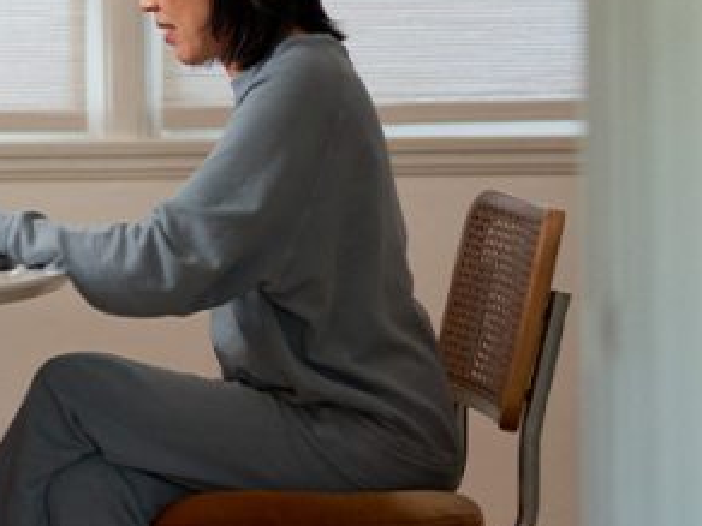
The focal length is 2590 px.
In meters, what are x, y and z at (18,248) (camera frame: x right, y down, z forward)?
(-0.35, -0.02, 2.73)

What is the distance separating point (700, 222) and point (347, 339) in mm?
1577

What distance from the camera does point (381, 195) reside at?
108 inches

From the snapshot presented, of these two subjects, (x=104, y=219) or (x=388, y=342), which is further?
(x=104, y=219)

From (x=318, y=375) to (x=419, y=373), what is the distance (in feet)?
0.35

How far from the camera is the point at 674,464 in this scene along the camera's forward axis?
1164 millimetres

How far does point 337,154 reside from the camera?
2712 millimetres

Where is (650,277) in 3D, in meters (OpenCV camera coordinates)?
(0.13, 0.01, 1.16)

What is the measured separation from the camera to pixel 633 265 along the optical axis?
116 centimetres

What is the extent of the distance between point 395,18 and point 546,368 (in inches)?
63.2

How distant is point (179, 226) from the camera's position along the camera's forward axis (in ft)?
8.62

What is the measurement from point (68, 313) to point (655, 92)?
3068 mm

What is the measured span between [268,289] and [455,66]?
1.56 meters

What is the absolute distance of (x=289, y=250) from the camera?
8.81 ft

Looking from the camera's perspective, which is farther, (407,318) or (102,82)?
(102,82)

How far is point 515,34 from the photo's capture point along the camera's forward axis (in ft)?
13.8

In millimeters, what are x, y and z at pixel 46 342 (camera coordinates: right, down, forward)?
(-490, 128, 4154)

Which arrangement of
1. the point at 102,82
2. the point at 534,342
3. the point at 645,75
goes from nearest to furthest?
the point at 645,75 < the point at 534,342 < the point at 102,82

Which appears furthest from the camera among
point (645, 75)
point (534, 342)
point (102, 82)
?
point (102, 82)

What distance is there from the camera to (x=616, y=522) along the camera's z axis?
1.17 m

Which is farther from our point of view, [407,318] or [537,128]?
[537,128]

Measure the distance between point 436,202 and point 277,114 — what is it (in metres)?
1.54

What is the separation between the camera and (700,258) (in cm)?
116
